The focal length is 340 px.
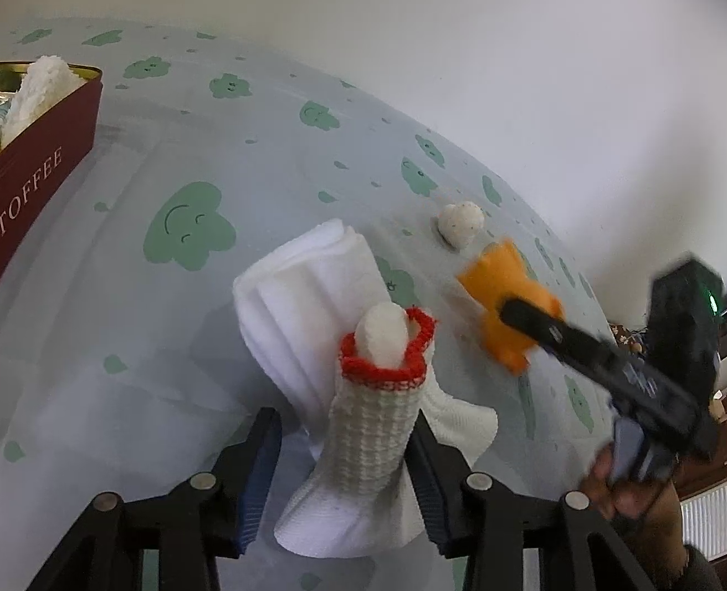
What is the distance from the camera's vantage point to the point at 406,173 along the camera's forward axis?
0.339 m

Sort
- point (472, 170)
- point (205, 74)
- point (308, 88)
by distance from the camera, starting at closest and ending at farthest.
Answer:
1. point (205, 74)
2. point (308, 88)
3. point (472, 170)

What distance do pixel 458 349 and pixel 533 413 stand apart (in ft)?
0.292

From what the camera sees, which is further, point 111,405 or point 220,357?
point 220,357

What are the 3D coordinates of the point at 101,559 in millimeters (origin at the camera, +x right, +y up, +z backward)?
(-51, -51, -36)

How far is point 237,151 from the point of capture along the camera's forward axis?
0.213m

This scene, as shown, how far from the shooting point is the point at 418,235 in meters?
0.272

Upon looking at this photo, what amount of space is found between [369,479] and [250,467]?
36 millimetres

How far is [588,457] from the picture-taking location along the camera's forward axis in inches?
9.74

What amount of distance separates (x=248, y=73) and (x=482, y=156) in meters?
0.393

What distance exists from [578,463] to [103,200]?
1.293ft

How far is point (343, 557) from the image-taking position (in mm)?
95

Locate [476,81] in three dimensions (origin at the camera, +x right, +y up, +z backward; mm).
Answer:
(173, 323, -418)

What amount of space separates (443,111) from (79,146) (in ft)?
1.574

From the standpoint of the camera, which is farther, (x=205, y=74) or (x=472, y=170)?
(x=472, y=170)

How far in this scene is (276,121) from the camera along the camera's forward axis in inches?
10.54

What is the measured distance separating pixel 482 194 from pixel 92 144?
46.5 centimetres

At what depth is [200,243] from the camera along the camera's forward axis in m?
0.154

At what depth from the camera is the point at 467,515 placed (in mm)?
65

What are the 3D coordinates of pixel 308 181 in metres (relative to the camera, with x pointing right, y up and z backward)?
(-0.038, 0.083, -0.234)

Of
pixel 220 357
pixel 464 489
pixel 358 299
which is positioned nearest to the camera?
pixel 464 489

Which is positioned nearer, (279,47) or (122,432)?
(122,432)

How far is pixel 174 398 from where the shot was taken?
107mm
